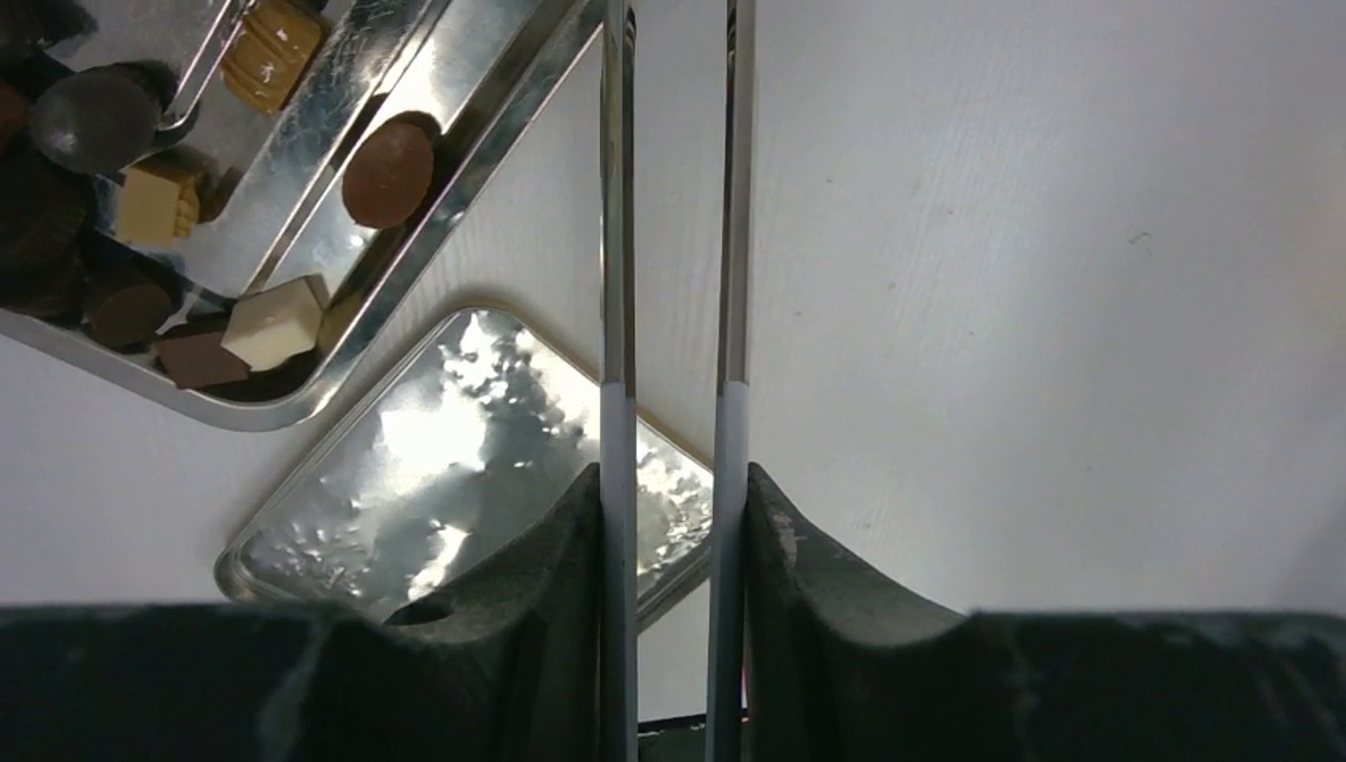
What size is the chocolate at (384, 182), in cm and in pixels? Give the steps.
Physical size ≈ 3.6 cm
Edges: (364, 224), (413, 126)
Size in the image = √((413 − 364)² + (224 − 126)²) = 110 px
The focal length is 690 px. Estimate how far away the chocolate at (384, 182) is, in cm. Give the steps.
Distance from the camera = focal length × physical size / size in the image = 690 × 3.6 / 110 = 22.6 cm
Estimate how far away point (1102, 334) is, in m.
0.339
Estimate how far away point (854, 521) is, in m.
0.369
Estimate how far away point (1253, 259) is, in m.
0.336
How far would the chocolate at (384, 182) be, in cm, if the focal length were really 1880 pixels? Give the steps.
Distance from the camera = focal length × physical size / size in the image = 1880 × 3.6 / 110 = 61.5 cm
